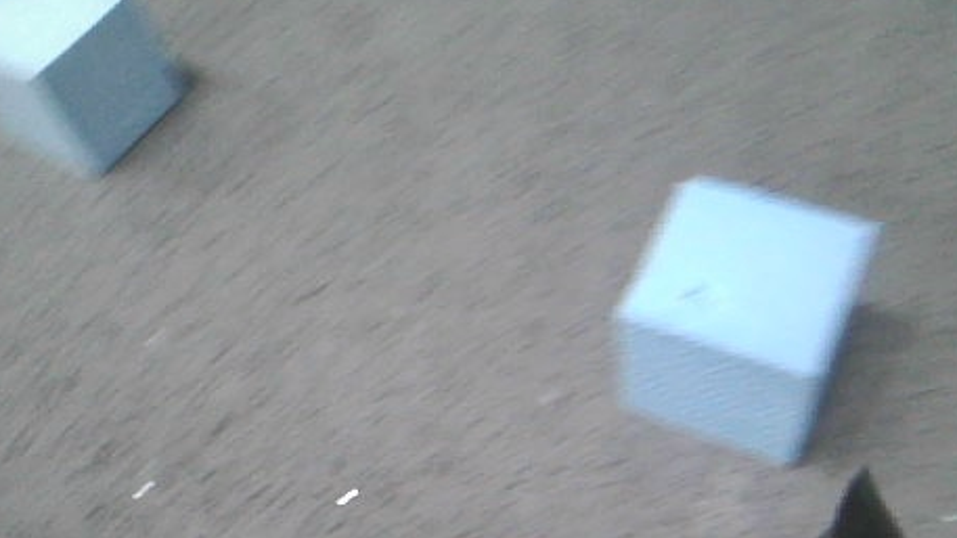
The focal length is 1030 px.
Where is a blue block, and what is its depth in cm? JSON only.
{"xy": [742, 294], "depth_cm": 31.1}
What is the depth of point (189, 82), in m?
0.479
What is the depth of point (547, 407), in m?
0.364
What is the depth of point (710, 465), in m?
0.345
